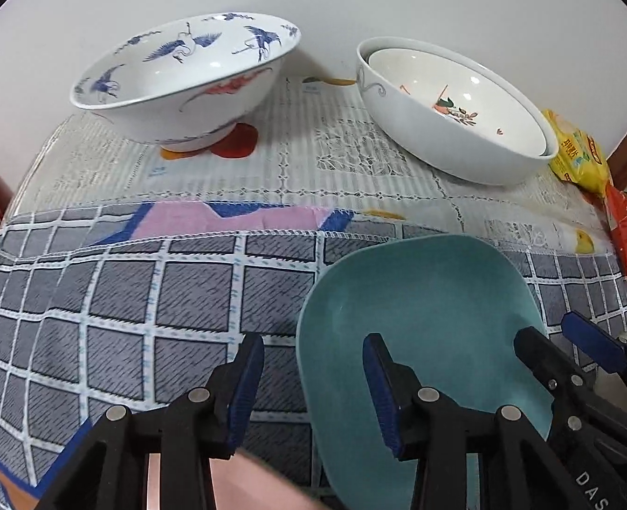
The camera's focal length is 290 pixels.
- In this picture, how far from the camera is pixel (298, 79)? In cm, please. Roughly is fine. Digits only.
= 27
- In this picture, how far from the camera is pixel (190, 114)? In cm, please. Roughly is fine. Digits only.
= 14
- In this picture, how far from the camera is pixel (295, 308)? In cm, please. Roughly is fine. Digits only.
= 14
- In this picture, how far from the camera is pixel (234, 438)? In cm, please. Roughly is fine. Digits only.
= 6
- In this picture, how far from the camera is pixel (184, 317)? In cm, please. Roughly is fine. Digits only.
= 13
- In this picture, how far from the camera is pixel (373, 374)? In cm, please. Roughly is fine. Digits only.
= 9
